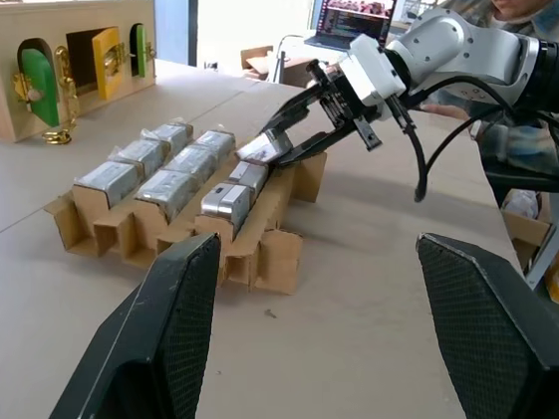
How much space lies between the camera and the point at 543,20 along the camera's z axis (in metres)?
0.889

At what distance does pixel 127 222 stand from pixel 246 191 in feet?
0.274

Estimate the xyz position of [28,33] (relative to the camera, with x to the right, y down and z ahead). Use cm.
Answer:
(-25.4, -17.9, 39.8)

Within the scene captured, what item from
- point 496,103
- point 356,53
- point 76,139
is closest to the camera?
point 356,53

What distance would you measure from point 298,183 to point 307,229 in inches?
2.20

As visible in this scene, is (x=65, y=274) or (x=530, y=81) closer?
(x=65, y=274)

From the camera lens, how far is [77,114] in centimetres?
48.6

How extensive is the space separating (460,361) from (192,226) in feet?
0.671

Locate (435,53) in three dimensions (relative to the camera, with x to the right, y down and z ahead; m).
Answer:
(0.128, -0.128, 0.322)

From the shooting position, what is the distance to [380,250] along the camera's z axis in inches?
12.51

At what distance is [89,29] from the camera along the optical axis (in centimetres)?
47.8

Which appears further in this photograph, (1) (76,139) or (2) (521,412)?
(1) (76,139)

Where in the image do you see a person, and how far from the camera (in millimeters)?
[523,3], 886 millimeters

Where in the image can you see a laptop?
(358, 15)

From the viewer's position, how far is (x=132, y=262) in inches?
10.45

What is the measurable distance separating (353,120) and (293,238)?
4.78 inches

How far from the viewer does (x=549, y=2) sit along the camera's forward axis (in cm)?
88.3

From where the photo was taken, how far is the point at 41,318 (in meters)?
0.221

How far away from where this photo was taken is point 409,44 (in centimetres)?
32.7
